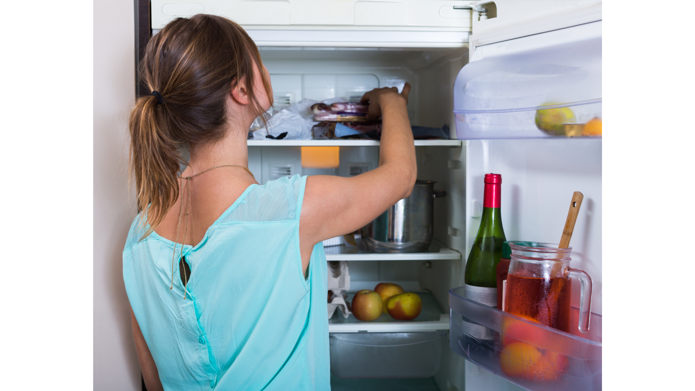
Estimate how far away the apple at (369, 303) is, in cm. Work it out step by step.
Edges: (351, 305), (382, 305)
Physical size ≈ 9.8 cm
Size in pixels = 382 − 351 = 31 px
Focal length ≈ 420 px
Distance from the camera = focal length × physical size ÷ size in pixels = 420 × 9.8 ÷ 31 = 132.8 cm
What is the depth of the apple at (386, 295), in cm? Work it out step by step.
Edges: (402, 287), (382, 312)
Physical size ≈ 10.7 cm
Size in pixels = √((402 − 382)² + (312 − 287)²) = 32 px
Distance from the camera = focal length × physical size ÷ size in pixels = 420 × 10.7 ÷ 32 = 140.4 cm
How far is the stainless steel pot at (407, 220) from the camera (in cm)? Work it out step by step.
Edges: (373, 252), (443, 190)
Physical size ≈ 28.6 cm
Size in pixels = √((443 − 373)² + (252 − 190)²) = 94 px
Distance from the camera = focal length × physical size ÷ size in pixels = 420 × 28.6 ÷ 94 = 127.8 cm
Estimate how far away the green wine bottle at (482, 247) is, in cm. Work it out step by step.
Edges: (496, 173), (479, 302)
Physical size ≈ 32.6 cm
Size in pixels = √((496 − 479)² + (302 − 173)²) = 130 px
Distance from the camera = focal length × physical size ÷ size in pixels = 420 × 32.6 ÷ 130 = 105.3 cm
